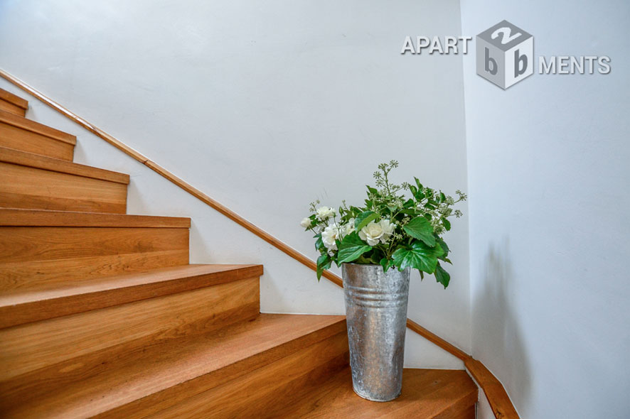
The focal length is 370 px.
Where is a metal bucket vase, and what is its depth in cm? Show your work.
Position in the image: (375, 327)
Edge pixels: (372, 265), (378, 400)
Span in pixels = √((378 − 372)² + (400 − 265)²) = 135 px
True span ≈ 40.0 cm
Distance = focal length × true span ÷ span in pixels = 370 × 40.0 ÷ 135 = 109.6 cm
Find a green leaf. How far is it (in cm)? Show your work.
Position in the image: (417, 257)
Edge pixels: (392, 258), (443, 253)
Span in pixels = √((443 − 392)² + (258 − 253)²) = 51 px
True span ≈ 13.4 cm
Distance = focal length × true span ÷ span in pixels = 370 × 13.4 ÷ 51 = 97.2 cm
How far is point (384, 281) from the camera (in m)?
1.073
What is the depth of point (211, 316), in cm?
125.7
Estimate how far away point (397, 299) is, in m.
1.093
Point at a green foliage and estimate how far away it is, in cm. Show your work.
Position in the image: (387, 227)
Edge pixels: (307, 230), (461, 214)
Span in pixels = √((461 − 307)² + (230 − 214)²) = 155 px
True span ≈ 44.7 cm
Distance = focal length × true span ÷ span in pixels = 370 × 44.7 ÷ 155 = 106.7 cm
